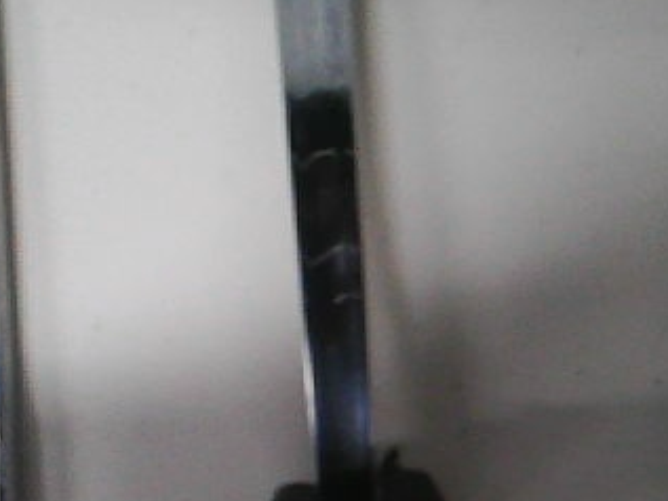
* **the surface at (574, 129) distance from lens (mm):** 119
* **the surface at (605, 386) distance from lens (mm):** 122
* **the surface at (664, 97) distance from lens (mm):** 117
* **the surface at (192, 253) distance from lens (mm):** 126
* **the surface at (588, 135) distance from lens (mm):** 119
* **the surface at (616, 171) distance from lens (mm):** 119
